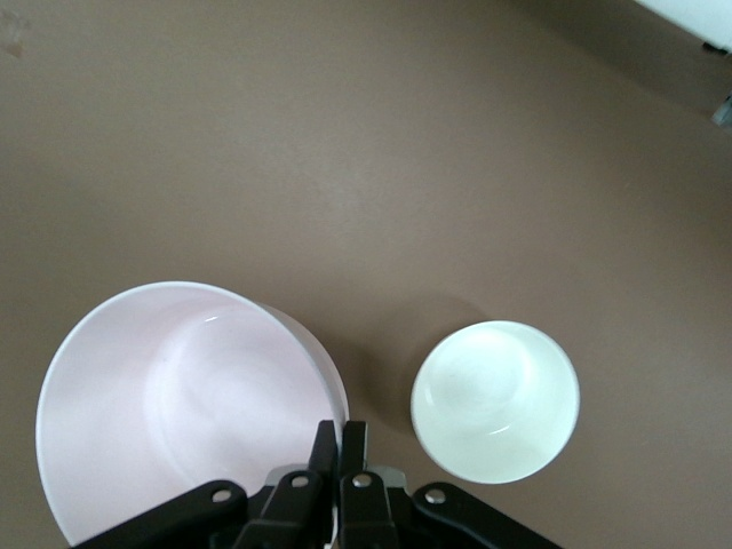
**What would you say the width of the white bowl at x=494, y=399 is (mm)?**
Side to side, the width of the white bowl at x=494, y=399 is about 124 millimetres.

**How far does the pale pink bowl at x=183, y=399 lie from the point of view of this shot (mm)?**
The camera's distance to the pale pink bowl at x=183, y=399 comes out to 207 millimetres.

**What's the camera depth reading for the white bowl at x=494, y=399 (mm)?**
The white bowl at x=494, y=399 is at a depth of 355 millimetres.

